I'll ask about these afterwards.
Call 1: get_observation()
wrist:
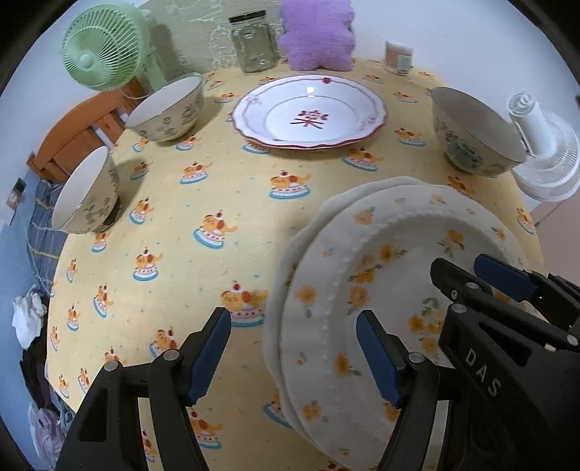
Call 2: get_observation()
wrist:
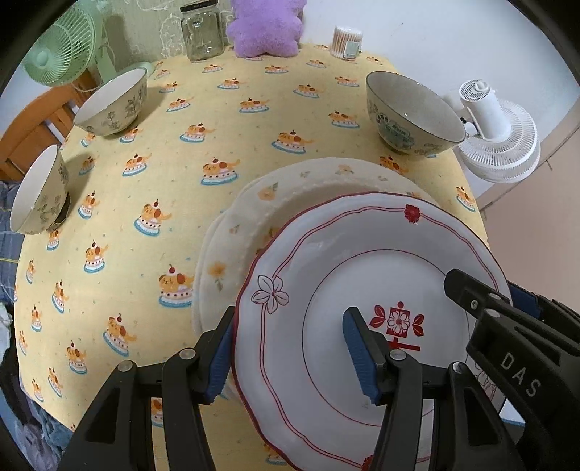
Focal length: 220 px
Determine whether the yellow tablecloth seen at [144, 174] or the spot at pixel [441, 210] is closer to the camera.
the spot at pixel [441, 210]
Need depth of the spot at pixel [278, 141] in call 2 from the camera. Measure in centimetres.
21.7 centimetres
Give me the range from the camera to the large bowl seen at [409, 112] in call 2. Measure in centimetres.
21.2 centimetres
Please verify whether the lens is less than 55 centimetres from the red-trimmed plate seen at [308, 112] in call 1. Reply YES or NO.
YES
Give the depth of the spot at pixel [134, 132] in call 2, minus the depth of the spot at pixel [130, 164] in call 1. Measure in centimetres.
-4.7 centimetres
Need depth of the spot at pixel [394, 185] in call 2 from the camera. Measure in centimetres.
15.8 centimetres
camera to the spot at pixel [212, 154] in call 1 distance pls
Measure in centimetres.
23.7 centimetres
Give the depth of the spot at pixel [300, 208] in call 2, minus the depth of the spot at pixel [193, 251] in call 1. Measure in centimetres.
-4.2 centimetres
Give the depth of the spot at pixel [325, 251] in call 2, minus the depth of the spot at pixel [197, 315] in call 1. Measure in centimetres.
-3.9 centimetres
